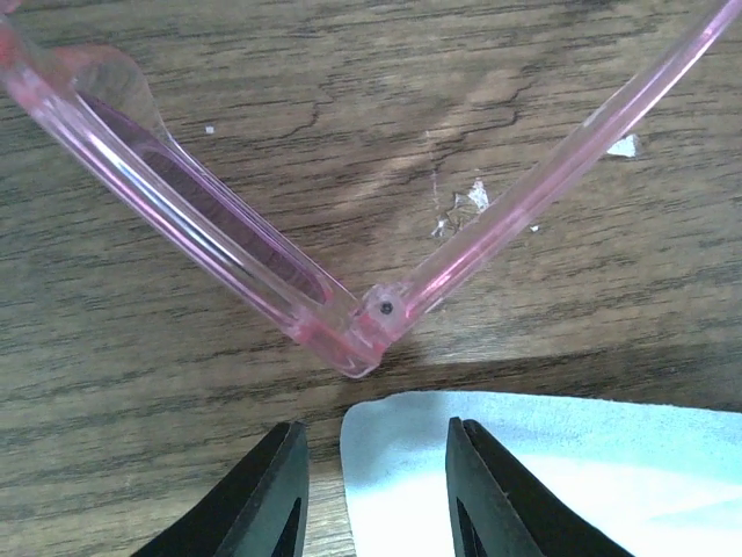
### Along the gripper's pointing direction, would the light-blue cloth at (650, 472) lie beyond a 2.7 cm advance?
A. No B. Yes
A. No

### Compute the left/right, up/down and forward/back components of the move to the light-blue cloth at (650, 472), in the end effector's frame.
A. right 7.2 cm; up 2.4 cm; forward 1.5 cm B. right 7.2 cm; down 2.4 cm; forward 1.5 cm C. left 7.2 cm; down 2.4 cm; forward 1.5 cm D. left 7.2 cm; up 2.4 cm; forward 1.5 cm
B. right 7.2 cm; down 2.4 cm; forward 1.5 cm

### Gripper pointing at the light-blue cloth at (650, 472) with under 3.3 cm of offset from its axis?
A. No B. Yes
A. No

